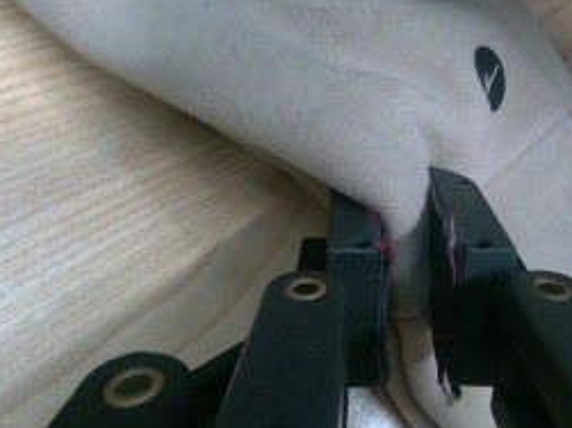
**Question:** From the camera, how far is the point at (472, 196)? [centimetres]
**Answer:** about 8.6 cm

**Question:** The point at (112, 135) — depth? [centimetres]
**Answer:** about 11.1 cm

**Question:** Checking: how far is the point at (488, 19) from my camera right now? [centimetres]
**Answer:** about 13.9 cm

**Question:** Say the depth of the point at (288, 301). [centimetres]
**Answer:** about 6.9 cm

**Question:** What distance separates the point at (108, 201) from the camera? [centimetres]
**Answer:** about 10.6 cm

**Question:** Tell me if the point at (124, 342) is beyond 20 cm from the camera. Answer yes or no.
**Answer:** no

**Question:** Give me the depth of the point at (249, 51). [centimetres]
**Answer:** about 9.4 cm

